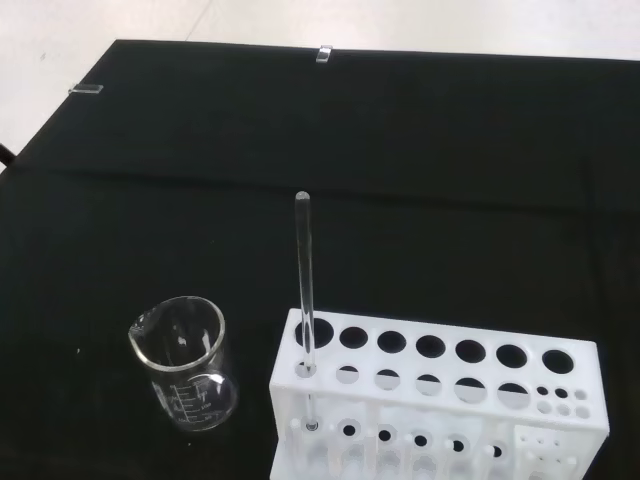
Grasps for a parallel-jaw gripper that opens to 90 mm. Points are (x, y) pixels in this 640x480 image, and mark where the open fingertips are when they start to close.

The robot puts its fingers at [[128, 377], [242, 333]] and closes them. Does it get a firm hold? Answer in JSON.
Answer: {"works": true}

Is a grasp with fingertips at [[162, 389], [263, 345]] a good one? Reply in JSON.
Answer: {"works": false, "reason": "finger_hits_object"}

